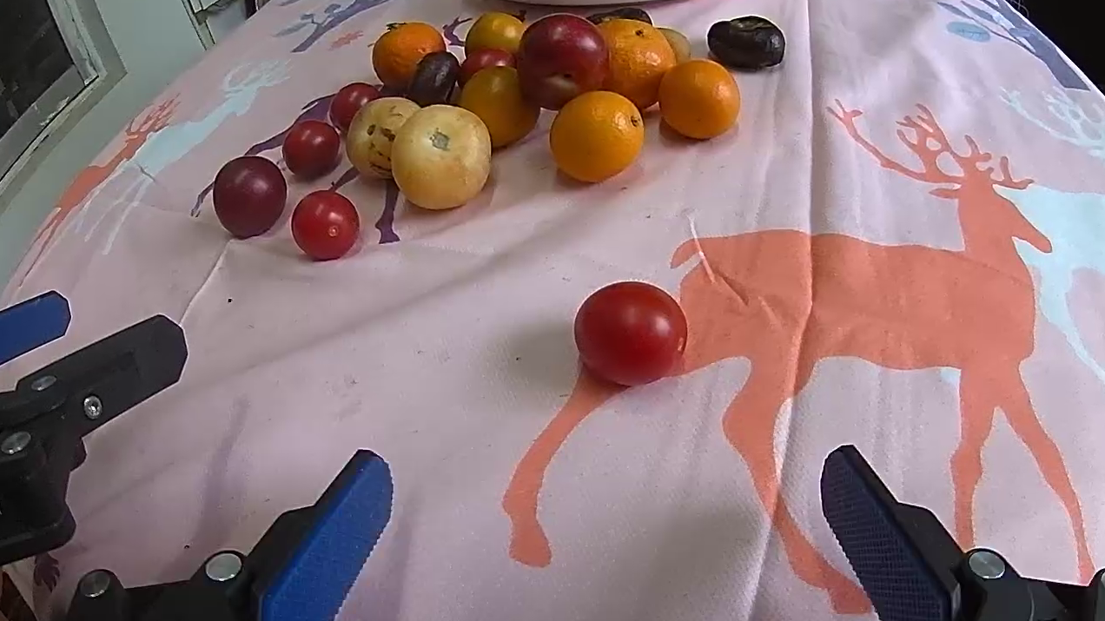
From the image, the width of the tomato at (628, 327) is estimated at 3.0 cm.
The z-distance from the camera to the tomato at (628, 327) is 13.6 cm.
